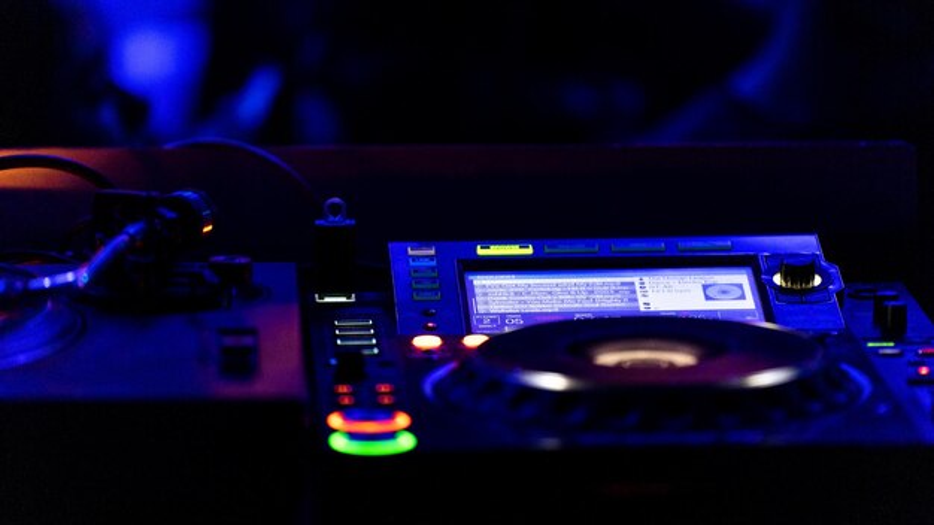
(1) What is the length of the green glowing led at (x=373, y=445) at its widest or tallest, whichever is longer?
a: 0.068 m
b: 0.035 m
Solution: b
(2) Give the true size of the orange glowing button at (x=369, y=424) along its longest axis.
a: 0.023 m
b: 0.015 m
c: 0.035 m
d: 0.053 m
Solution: c
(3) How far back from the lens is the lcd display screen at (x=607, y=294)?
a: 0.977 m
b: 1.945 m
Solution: a
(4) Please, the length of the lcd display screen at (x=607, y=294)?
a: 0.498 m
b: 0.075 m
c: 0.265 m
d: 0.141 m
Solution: d
